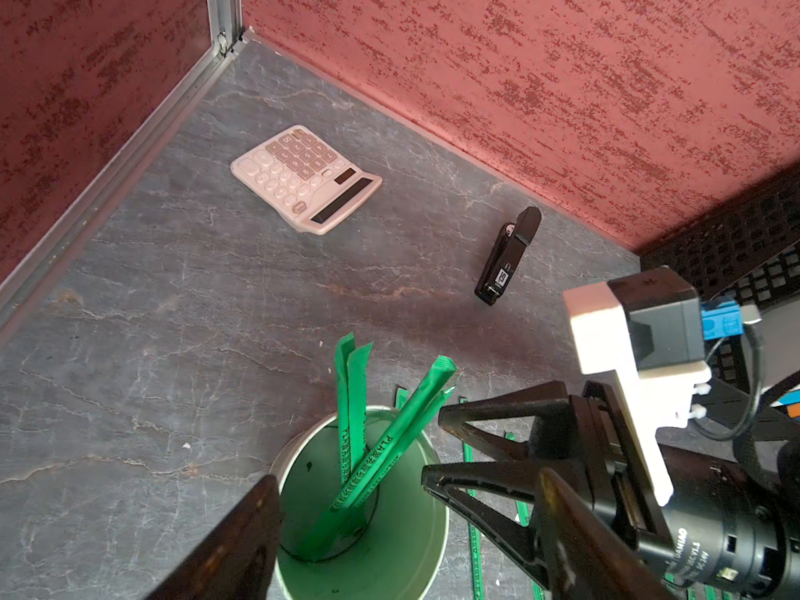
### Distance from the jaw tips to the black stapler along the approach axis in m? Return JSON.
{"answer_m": 0.401}

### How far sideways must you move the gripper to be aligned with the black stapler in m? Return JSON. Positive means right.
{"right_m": 0.154}

